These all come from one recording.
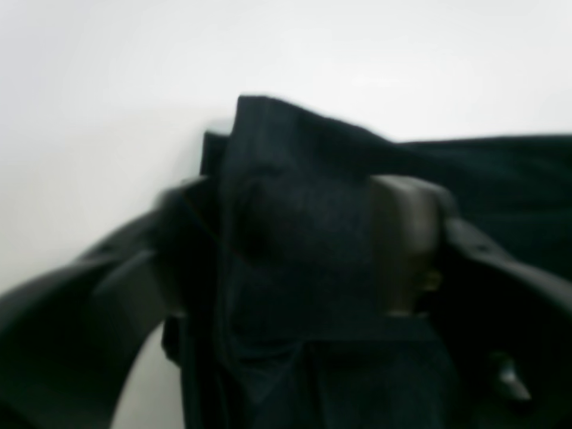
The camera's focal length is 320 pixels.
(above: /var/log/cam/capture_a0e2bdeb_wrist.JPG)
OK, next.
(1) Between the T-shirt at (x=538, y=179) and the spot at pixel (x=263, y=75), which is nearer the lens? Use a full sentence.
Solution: The nearer to the camera, of the spot at pixel (x=263, y=75) and the T-shirt at (x=538, y=179), is the T-shirt at (x=538, y=179).
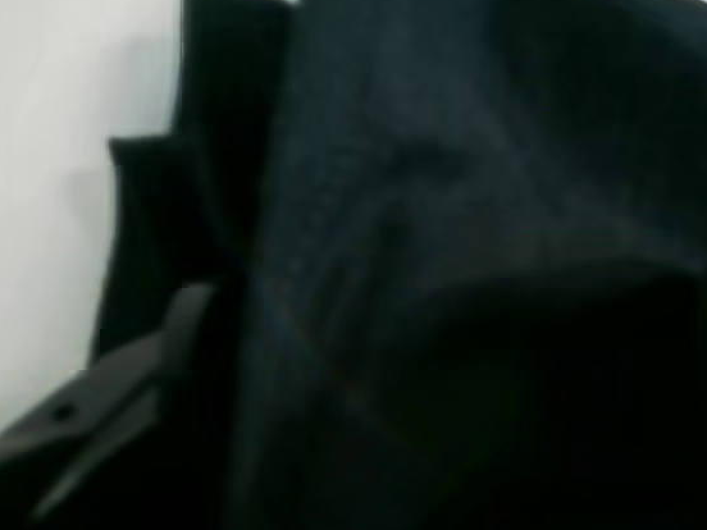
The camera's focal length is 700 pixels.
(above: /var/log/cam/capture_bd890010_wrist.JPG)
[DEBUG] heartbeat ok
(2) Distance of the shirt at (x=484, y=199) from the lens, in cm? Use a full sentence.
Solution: Looking through the camera, the shirt at (x=484, y=199) is about 11.5 cm away.
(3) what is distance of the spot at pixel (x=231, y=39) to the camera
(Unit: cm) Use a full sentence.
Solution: The camera sees the spot at pixel (x=231, y=39) at a depth of 12.6 cm.
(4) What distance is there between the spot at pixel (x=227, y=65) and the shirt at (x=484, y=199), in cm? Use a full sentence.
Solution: The spot at pixel (x=227, y=65) and the shirt at (x=484, y=199) sit about 4.7 cm from each other.
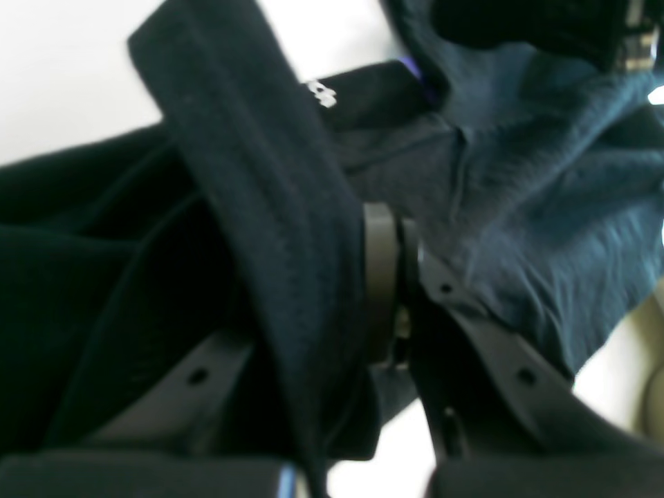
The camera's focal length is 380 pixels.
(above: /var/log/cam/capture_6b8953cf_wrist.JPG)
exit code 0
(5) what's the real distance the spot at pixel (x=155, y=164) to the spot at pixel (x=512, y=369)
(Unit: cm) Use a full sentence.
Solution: Measured point to point, the spot at pixel (x=155, y=164) and the spot at pixel (x=512, y=369) are 12.3 cm apart.
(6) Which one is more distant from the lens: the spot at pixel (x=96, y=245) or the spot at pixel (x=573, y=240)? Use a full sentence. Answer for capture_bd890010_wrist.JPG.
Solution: For the spot at pixel (x=96, y=245) versus the spot at pixel (x=573, y=240), the deeper object is the spot at pixel (x=96, y=245).
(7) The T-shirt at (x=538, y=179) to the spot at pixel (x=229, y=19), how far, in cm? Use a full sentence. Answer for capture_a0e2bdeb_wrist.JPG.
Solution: The 3D distance between the T-shirt at (x=538, y=179) and the spot at pixel (x=229, y=19) comes to 20.3 cm.
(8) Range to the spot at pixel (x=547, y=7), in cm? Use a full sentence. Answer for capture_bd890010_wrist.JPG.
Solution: The depth of the spot at pixel (x=547, y=7) is 12.0 cm.
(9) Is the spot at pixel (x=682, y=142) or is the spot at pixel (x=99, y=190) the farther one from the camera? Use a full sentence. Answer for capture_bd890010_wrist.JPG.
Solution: Checking the spot at pixel (x=682, y=142) against the spot at pixel (x=99, y=190), the farther from the camera turns out to be the spot at pixel (x=99, y=190).
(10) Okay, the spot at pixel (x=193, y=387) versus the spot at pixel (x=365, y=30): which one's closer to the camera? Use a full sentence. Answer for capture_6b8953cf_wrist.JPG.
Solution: Depth-wise, of the spot at pixel (x=193, y=387) and the spot at pixel (x=365, y=30), the nearer is the spot at pixel (x=193, y=387).
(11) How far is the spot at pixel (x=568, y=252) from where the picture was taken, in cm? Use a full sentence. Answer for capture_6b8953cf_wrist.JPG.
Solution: The spot at pixel (x=568, y=252) has a depth from the camera of 22.9 cm.
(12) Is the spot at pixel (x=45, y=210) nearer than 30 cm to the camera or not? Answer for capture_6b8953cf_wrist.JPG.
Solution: yes
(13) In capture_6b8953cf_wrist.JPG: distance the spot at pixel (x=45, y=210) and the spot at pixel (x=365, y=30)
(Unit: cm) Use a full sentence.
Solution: The direct distance between the spot at pixel (x=45, y=210) and the spot at pixel (x=365, y=30) works out to 17.1 cm.
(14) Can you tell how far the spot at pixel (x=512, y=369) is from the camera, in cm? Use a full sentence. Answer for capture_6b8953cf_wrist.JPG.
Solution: Relative to the camera, the spot at pixel (x=512, y=369) sits at a depth of 6.0 cm.
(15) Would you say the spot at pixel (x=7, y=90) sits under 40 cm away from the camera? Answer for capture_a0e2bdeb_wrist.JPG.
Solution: yes
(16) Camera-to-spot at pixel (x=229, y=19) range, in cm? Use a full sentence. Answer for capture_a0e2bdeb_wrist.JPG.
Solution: The distance between the lens and the spot at pixel (x=229, y=19) is 21.3 cm.
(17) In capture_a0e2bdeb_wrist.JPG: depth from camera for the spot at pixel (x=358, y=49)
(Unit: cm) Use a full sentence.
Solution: Relative to the camera, the spot at pixel (x=358, y=49) sits at a depth of 19.9 cm.
